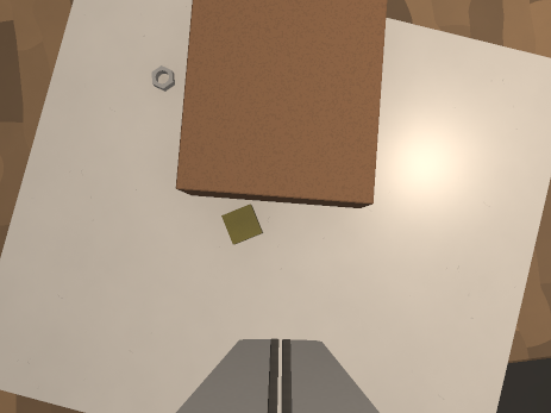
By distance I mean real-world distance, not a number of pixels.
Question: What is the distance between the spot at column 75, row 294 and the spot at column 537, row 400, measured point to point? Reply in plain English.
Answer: Straight-line distance, the spot at column 75, row 294 to the spot at column 537, row 400: 0.965 m.

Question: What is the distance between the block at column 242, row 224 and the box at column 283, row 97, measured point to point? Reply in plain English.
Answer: Straight-line distance, the block at column 242, row 224 to the box at column 283, row 97: 0.099 m.

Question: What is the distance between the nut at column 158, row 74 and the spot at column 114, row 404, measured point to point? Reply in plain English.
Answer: Straight-line distance, the nut at column 158, row 74 to the spot at column 114, row 404: 0.258 m.

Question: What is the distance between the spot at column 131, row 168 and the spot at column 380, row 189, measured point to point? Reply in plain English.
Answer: Straight-line distance, the spot at column 131, row 168 to the spot at column 380, row 189: 0.196 m.

